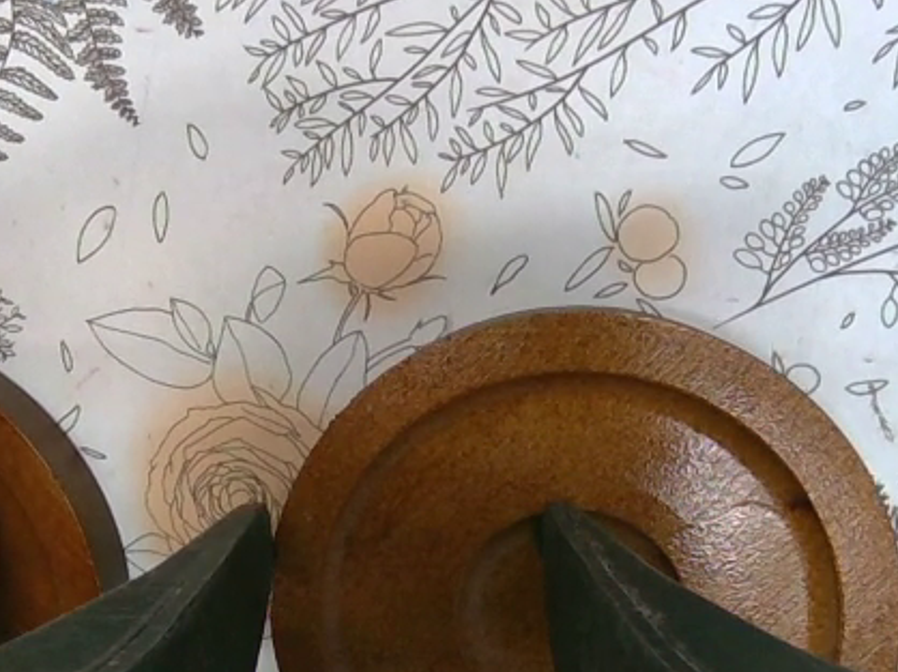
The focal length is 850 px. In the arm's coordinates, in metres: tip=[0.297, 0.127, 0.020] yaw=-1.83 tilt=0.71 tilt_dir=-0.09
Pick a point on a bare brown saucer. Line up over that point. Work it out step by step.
Bare brown saucer: pixel (639, 419)
Spot straight below the gripper: (405, 524)
Offset right in the image ≈ 0.040 m
Offset up in the image ≈ 0.020 m
Image right, in the arm's axes = (cos(yaw), sin(yaw)) = (cos(-1.83), sin(-1.83)) = (-0.256, -0.967)
Image up, in the arm's axes = (-sin(yaw), cos(yaw)) = (0.967, -0.256)
Move = offset right × image right + offset up × image up = 0.040 × (-0.256, -0.967) + 0.020 × (0.967, -0.256) = (0.009, -0.044) m
New position = tip + move = (0.297, 0.127) + (0.009, -0.044) = (0.306, 0.083) m
Distance to move = √(0.009² + (-0.044)²) = 0.045 m
Lined up before moving (within 0.02 m)? 0.045 ≥ 0.02, so no
